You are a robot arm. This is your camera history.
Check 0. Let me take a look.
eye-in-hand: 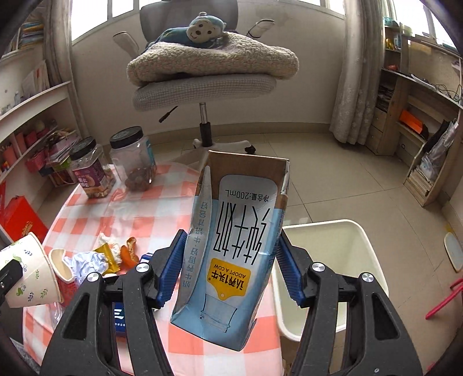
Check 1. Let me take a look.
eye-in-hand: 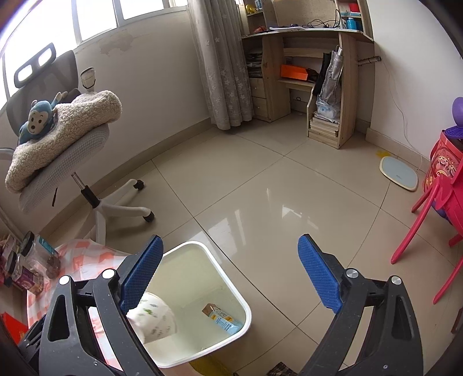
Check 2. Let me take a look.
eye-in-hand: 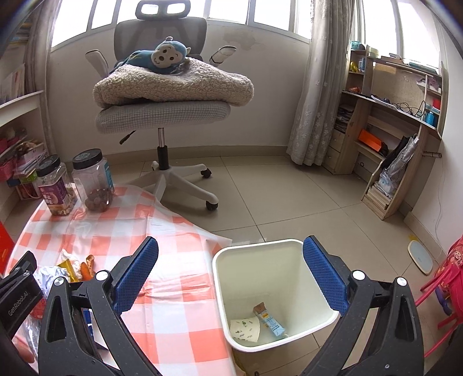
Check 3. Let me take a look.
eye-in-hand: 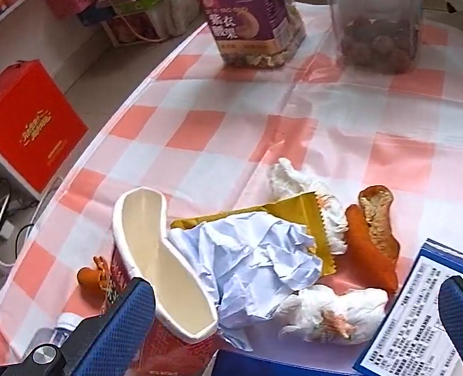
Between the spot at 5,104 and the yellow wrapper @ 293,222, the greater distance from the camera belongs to the spot at 5,104.
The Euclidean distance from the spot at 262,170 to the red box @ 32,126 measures 83.5 centimetres.
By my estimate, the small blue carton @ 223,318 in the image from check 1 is 36.6 centimetres from the camera.
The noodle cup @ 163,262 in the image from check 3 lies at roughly 18.6 centimetres from the camera.
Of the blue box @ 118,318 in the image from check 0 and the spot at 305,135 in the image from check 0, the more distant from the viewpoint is the spot at 305,135 in the image from check 0.
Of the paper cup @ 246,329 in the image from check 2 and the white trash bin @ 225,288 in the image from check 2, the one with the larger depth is the white trash bin.
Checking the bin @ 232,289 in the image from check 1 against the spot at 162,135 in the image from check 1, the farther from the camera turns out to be the spot at 162,135 in the image from check 1.
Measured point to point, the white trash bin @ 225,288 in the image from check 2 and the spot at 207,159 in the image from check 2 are 107.3 centimetres apart.
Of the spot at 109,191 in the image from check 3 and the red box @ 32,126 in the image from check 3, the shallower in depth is the spot at 109,191 in the image from check 3.
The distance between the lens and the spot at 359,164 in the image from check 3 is 28.5 centimetres.
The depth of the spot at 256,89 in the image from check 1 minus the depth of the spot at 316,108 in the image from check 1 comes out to 23.3 centimetres.
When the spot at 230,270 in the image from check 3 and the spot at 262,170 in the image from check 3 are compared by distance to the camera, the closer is the spot at 230,270 in the image from check 3.
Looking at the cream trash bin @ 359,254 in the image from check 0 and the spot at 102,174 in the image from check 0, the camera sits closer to the cream trash bin @ 359,254 in the image from check 0.
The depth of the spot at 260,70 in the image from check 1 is 108.1 centimetres.
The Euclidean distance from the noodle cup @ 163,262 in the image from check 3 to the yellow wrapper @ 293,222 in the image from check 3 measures 9.7 centimetres.
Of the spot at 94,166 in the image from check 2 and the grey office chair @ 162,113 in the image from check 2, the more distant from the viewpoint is the grey office chair @ 162,113 in the image from check 2.
